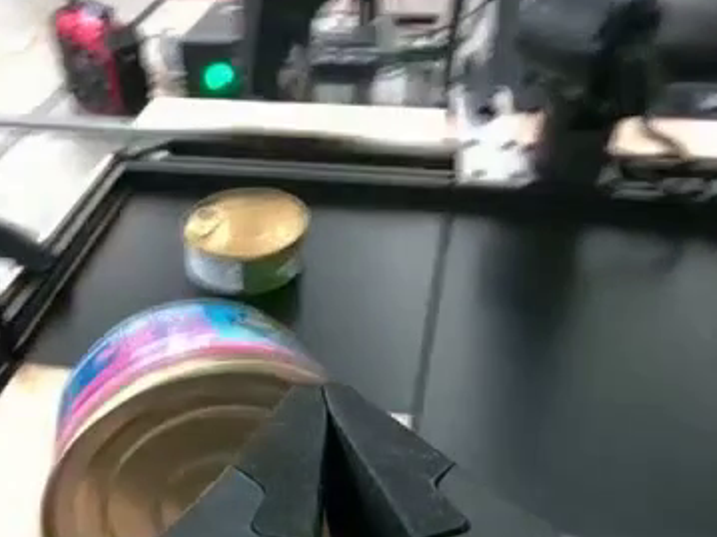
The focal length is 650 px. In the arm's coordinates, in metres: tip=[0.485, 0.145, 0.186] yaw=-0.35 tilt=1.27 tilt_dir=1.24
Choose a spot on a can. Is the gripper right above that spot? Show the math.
Can: at (248, 224)
Going straight down, the gripper lands: below the picture
Offset right in the picture ≈ -0.036 m
Offset up in the picture ≈ 0.316 m
Picture right, in the arm's axes = (cos(yaw), sin(yaw)) = (cos(-0.35), sin(-0.35)) = (0.939, -0.343)
Picture up, in the arm's axes = (-sin(yaw), cos(yaw)) = (0.343, 0.939)
Move = offset right · picture right + offset up · picture up = -0.036 · (0.939, -0.343) + 0.316 · (0.343, 0.939) = (0.075, 0.309) m
New position = tip + move = (0.485, 0.145) + (0.075, 0.309) = (0.560, 0.454) m
Distance to move = √(0.075² + 0.309²) = 0.318 m
Lined up (within 0.02 m)? 0.318 ≥ 0.02, so no
